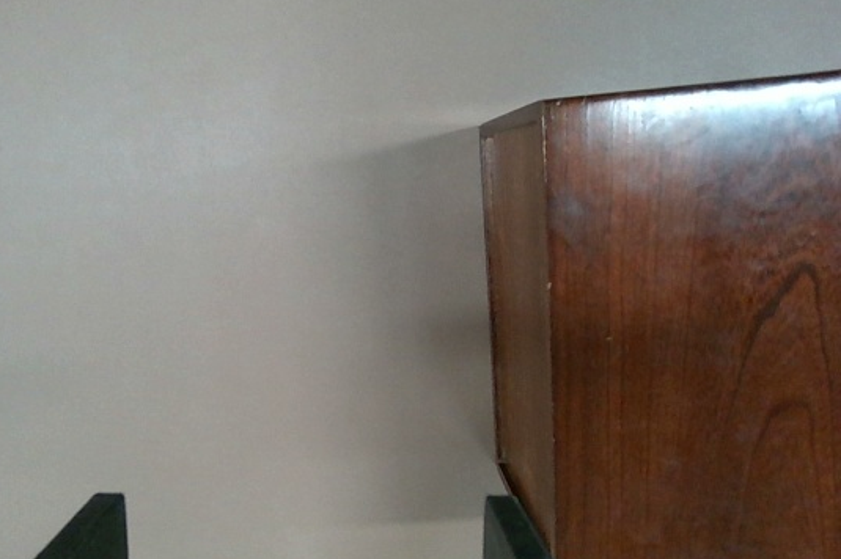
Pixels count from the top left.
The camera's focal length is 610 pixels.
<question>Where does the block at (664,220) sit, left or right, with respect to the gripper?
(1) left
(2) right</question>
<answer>(2)</answer>
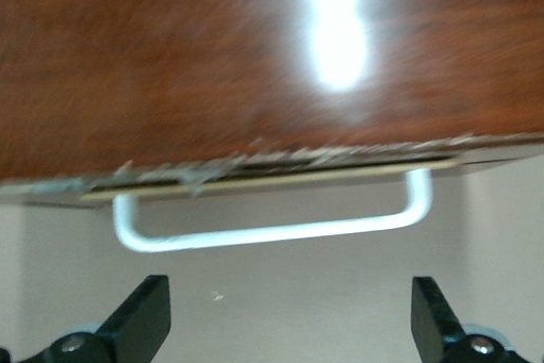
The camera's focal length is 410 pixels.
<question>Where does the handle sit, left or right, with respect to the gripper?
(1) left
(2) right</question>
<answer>(2)</answer>
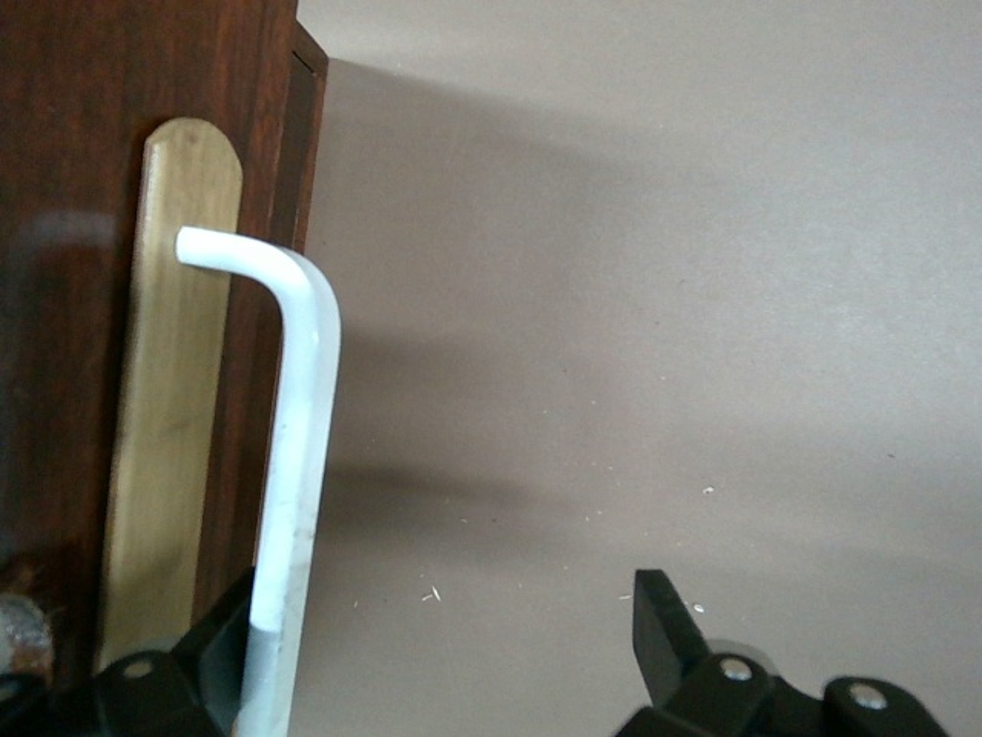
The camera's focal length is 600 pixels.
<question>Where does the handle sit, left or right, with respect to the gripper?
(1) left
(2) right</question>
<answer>(1)</answer>
